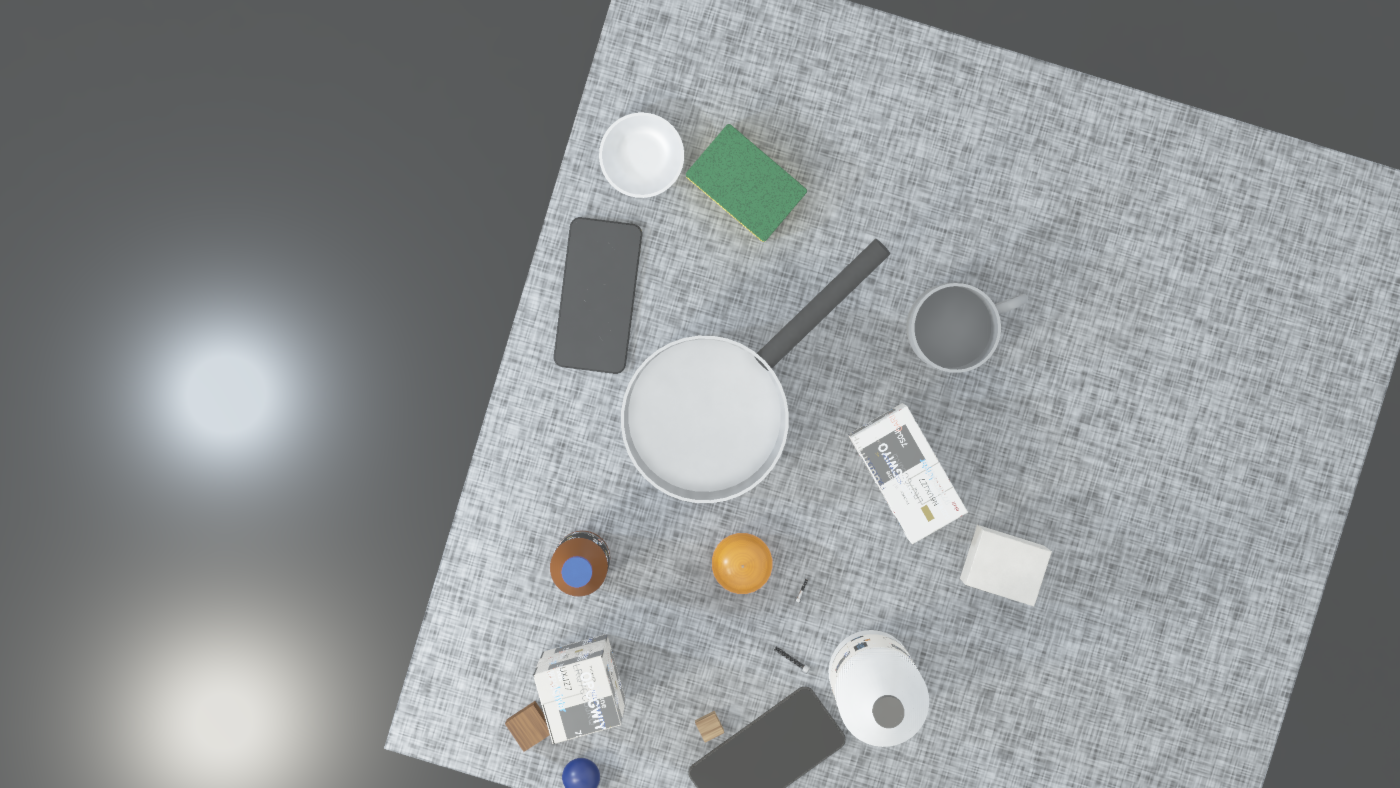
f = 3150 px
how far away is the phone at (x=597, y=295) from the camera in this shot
3.27 m
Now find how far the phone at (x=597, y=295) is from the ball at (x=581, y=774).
0.50 m
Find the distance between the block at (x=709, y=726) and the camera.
3.27 m
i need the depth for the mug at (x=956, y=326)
3.28 m
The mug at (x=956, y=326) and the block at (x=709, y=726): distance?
0.49 m
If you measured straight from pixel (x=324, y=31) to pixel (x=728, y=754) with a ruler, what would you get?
1.15 m
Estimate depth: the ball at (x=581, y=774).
3.26 m
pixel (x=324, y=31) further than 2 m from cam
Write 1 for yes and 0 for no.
1
